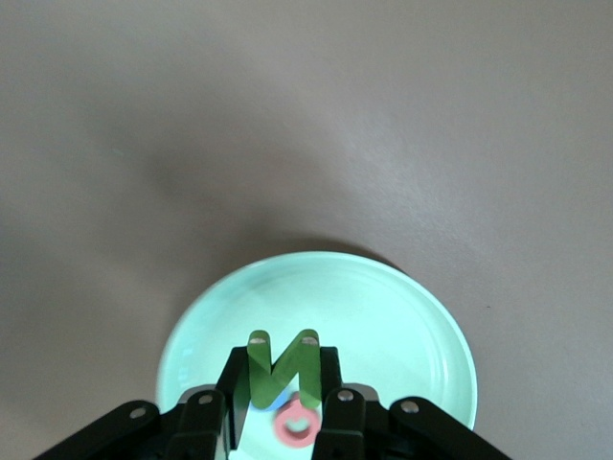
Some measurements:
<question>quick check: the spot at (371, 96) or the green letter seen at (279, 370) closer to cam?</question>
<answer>green letter seen at (279, 370)</answer>
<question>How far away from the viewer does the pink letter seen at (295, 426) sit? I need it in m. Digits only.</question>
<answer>0.253</answer>
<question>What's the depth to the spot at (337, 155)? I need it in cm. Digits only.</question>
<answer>22.8</answer>
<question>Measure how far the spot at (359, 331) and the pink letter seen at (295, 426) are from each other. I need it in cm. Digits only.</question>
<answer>8.2</answer>
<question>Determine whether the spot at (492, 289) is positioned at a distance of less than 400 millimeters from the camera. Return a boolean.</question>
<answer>true</answer>
